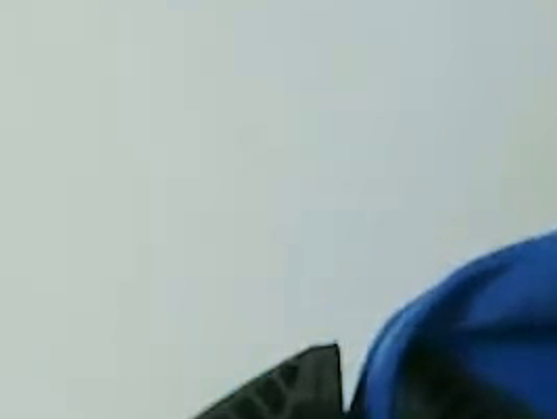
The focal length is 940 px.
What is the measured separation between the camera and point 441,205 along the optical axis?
61.2 cm

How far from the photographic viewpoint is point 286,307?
2.031ft

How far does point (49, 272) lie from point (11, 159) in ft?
0.237

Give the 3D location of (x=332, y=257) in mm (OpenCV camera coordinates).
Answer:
(35, 31, 613)

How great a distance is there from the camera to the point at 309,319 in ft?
2.046

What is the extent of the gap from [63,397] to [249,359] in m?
0.118

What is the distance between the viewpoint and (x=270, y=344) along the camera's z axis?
2.049 ft

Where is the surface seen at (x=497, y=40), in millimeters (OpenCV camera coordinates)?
(139, -108, 587)

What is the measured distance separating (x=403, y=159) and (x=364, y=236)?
0.057 meters

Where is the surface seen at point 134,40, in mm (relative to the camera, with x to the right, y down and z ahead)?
(-85, -101, 578)

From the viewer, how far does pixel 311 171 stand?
59.5 cm

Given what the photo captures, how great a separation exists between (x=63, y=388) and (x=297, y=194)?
19.2 centimetres

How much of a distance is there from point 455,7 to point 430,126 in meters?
0.076

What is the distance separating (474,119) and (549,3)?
8.7cm

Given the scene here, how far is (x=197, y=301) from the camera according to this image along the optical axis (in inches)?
24.08

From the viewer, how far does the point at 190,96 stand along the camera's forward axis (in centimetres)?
57.8

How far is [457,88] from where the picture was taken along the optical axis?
59.1 cm

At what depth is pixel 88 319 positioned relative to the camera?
60.7 cm
